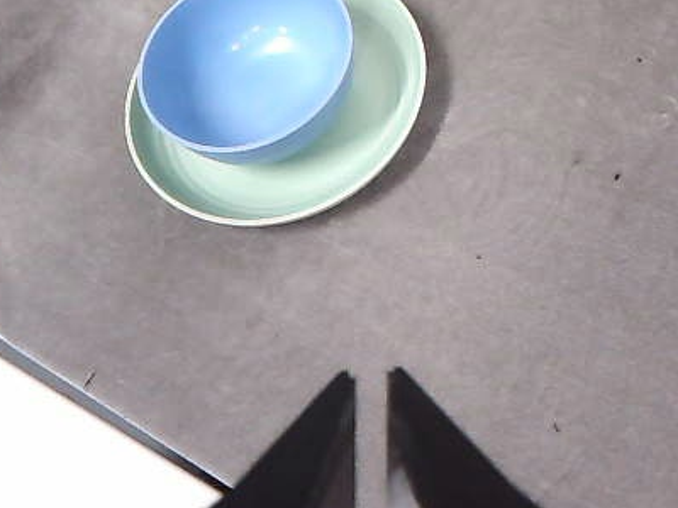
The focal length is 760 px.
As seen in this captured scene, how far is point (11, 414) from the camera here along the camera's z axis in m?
0.467

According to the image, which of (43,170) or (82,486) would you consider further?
(43,170)

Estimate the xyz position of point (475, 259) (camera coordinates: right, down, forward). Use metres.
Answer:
(0.078, 0.003, 0.435)

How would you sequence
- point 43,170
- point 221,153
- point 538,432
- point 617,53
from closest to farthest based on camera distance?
point 538,432
point 221,153
point 617,53
point 43,170

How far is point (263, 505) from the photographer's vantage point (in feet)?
0.274

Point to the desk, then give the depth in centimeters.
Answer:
(660, 148), 43.5 centimeters

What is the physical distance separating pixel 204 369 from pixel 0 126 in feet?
0.826

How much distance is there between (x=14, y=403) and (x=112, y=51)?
255 mm

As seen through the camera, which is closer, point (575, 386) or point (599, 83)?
point (575, 386)

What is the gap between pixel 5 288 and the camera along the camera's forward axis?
19.72 inches

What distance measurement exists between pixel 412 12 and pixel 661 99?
0.567 feet

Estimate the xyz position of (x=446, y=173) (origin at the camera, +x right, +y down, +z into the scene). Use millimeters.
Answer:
(65, -49, 459)

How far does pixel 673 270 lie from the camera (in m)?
0.408

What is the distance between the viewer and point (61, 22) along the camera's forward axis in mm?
582

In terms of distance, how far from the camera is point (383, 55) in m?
0.480

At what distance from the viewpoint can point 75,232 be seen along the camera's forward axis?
0.506 metres

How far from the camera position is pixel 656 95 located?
44.8 cm

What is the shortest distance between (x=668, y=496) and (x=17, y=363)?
1.229ft
